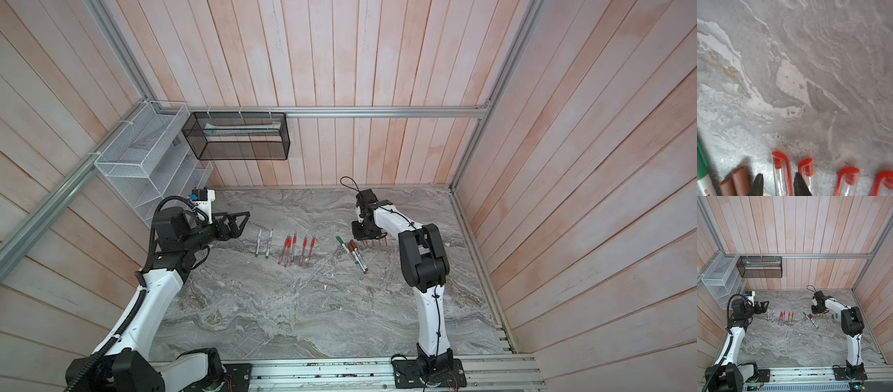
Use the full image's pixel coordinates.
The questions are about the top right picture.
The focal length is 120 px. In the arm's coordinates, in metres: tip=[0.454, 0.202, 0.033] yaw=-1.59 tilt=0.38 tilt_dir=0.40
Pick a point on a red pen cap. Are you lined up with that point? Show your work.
Red pen cap: pixel (780, 185)
Going straight down, the gripper lands at: (779, 170)
Gap right in the image ≈ 0.001 m
Gap up in the image ≈ -0.015 m
Image right, in the arm's axes = (cos(yaw), sin(yaw)) = (cos(-1.59), sin(-1.59)) = (-0.019, -1.000)
Image up, in the arm's axes = (-sin(yaw), cos(yaw)) = (1.000, -0.019)
Move = gap right × image right + gap up × image up = 0.001 × (-0.019, -1.000) + (-0.015) × (1.000, -0.019) = (-0.015, -0.001) m
New position = tip + move = (0.454, 0.202) + (-0.015, -0.001) = (0.439, 0.201) m
Distance to move = √((-0.015)² + (-0.001)²) = 0.015 m
Lined up (within 0.02 m)? 0.015 < 0.02, so yes
